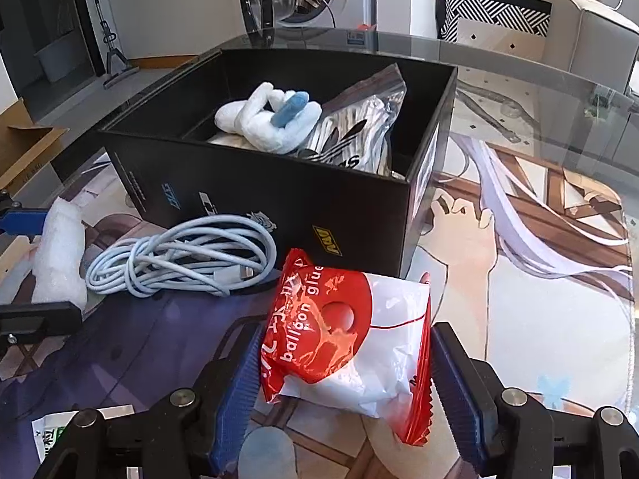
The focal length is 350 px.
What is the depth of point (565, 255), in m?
0.176
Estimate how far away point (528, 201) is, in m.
0.205
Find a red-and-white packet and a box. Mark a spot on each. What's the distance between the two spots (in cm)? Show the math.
Red-and-white packet: at (348, 336), depth: about 10.8 cm
Box: at (360, 221), depth: about 12.7 cm
Gap in the image plane: about 3.8 cm
Depth gap = 12.7 - 10.8 = 1.9 cm
Total distance = sqrt(gap in the image plane^2 + depth gap^2) = sqrt(3.8^2 + 1.9^2) = 4.2 cm
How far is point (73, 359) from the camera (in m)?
0.141
